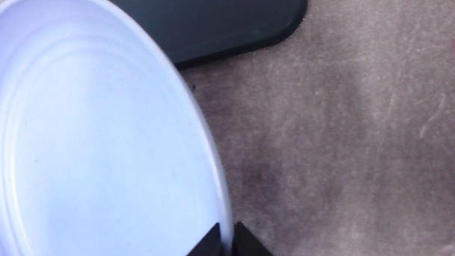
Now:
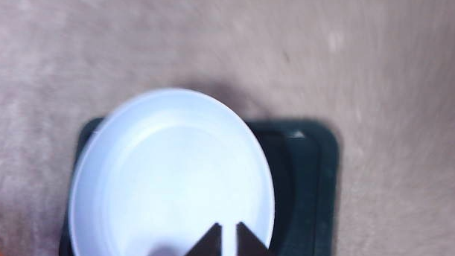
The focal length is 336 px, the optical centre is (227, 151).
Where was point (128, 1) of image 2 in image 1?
out of view
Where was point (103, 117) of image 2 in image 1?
out of view
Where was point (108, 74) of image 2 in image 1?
out of view
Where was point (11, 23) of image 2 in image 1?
out of view
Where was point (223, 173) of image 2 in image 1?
out of view
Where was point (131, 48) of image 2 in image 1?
out of view
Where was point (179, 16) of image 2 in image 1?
out of view
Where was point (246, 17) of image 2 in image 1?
out of view
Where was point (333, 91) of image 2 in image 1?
out of view
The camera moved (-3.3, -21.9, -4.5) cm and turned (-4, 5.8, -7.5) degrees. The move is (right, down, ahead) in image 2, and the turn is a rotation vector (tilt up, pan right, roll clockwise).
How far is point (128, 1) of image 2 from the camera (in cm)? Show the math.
In image 1: out of view, so can't triangulate
Depth ≈ 37.5 cm
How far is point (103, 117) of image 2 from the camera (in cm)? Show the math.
In image 1: out of view, so can't triangulate
Depth ≈ 35.6 cm
